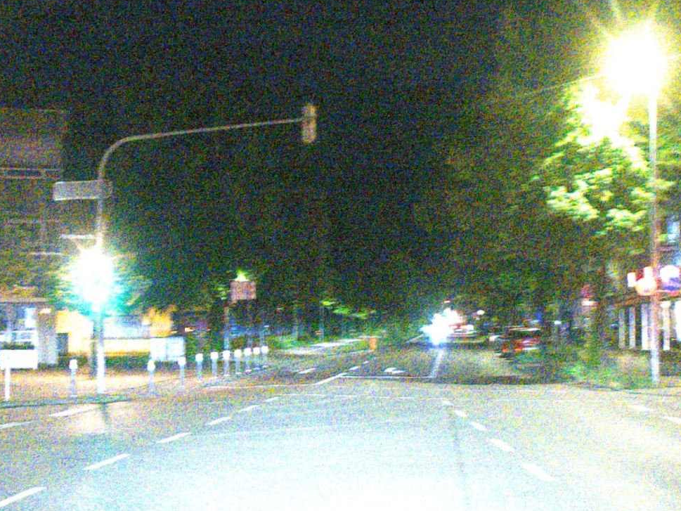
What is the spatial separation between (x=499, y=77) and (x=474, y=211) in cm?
513

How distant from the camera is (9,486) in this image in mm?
11176

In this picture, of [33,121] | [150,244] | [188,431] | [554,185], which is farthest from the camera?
[150,244]

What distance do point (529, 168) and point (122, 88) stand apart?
1068 inches

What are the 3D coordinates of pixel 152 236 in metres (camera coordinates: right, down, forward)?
(-8.45, -0.83, 51.07)

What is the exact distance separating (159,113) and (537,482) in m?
42.9

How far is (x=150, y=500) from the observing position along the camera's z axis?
10.1 m

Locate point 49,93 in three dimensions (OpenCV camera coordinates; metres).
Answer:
(-13.49, -7.16, 52.70)

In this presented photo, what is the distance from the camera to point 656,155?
30056 millimetres

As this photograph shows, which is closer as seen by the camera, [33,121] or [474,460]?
[474,460]

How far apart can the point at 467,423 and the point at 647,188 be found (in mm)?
15411

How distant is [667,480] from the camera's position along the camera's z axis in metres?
11.9

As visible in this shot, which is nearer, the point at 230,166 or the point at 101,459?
the point at 101,459

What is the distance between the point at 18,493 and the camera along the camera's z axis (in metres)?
10.5

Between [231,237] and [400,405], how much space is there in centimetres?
3310

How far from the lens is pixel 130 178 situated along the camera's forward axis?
52.5 meters

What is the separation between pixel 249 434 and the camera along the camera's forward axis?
54.7 feet

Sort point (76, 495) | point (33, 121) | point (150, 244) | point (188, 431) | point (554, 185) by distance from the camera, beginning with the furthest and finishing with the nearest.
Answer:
point (150, 244) → point (33, 121) → point (554, 185) → point (188, 431) → point (76, 495)

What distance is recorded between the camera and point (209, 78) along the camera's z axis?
210 ft

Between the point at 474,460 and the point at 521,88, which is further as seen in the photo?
the point at 521,88

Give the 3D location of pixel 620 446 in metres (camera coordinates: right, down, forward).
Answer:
(3.88, 2.52, 15.66)

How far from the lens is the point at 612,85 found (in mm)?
32901

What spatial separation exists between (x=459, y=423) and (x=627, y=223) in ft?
48.5
